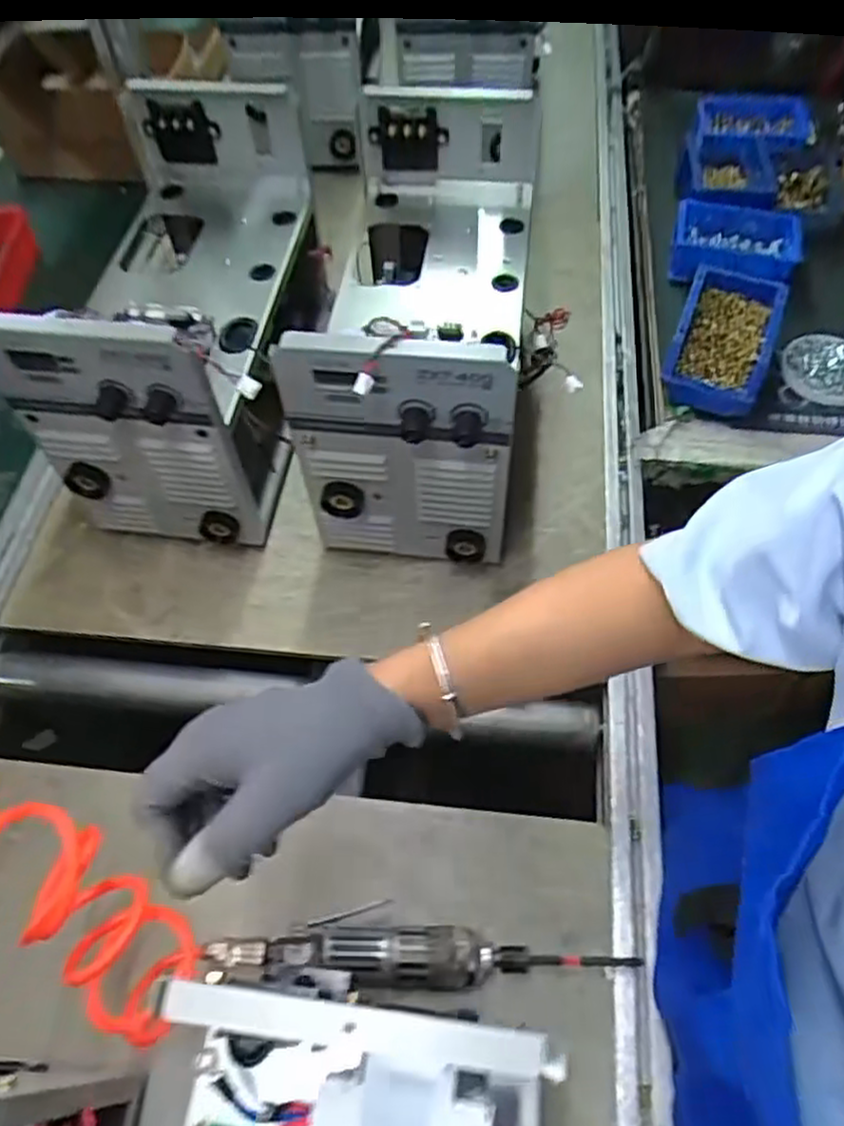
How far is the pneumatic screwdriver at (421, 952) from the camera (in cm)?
55.8
